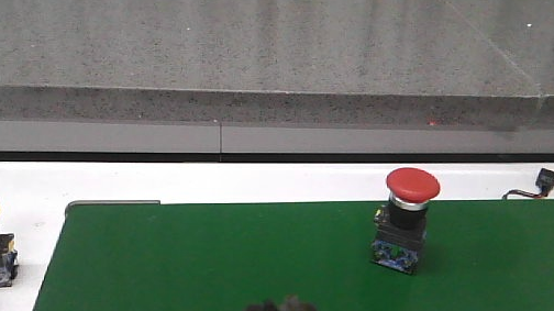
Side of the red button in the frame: right.
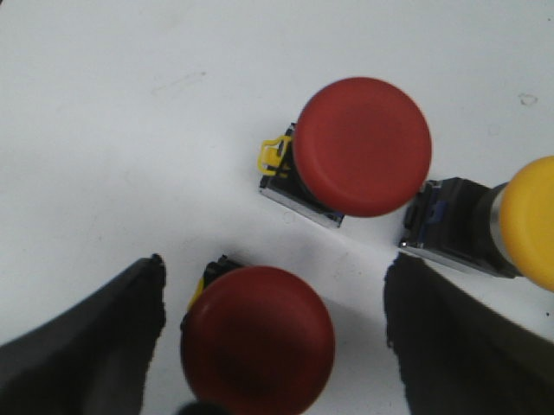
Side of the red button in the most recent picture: right.
